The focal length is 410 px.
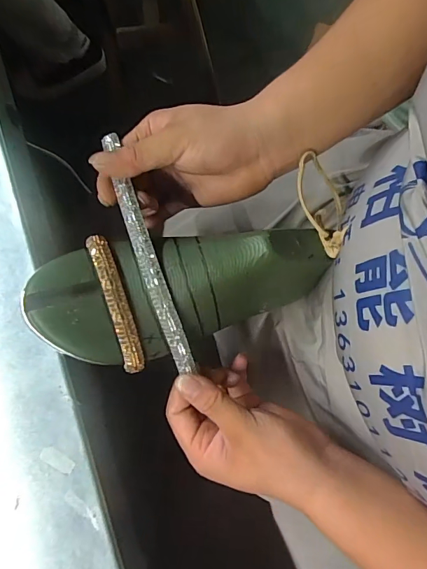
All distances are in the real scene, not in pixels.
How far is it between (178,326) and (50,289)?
88 millimetres

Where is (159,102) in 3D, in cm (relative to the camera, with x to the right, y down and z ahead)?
(-17.8, -59.8, 133.9)

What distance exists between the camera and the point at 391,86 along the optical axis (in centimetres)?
31.1

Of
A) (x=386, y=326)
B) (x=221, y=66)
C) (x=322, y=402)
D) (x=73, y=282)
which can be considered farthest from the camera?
(x=221, y=66)

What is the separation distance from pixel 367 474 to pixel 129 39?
3.747 ft

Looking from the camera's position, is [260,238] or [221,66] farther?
[221,66]

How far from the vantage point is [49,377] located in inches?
10.90

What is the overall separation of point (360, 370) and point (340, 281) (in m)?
0.064

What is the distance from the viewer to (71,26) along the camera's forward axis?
1.070 meters

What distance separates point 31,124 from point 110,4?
0.484m

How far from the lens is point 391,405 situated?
0.250 metres

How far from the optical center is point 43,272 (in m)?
0.274

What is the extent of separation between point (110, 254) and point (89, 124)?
1253mm

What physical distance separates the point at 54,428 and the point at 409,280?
23.9 cm

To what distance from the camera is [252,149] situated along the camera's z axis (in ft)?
0.958

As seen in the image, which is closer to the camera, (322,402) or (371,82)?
(371,82)

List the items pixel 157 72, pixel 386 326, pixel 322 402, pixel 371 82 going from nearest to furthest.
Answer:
pixel 386 326, pixel 371 82, pixel 322 402, pixel 157 72

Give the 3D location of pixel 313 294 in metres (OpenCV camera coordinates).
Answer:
(0.089, 0.009, 0.365)

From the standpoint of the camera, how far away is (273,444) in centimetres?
28.4

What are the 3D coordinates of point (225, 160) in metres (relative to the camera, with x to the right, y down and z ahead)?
(0.009, -0.089, 0.291)

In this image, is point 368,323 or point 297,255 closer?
point 368,323

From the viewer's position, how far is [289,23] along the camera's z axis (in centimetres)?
141.9

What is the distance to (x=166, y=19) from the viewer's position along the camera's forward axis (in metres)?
1.012
